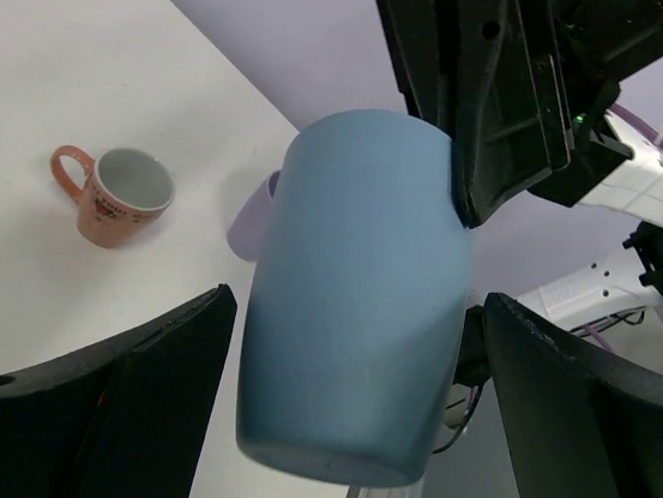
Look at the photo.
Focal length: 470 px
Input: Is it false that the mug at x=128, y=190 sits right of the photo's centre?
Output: yes
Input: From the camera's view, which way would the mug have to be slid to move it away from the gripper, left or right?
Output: left
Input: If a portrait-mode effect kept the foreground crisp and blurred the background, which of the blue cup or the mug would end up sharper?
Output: the blue cup
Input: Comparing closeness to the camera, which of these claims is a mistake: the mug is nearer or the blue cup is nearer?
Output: the mug is nearer
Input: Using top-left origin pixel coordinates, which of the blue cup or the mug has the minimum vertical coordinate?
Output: the mug
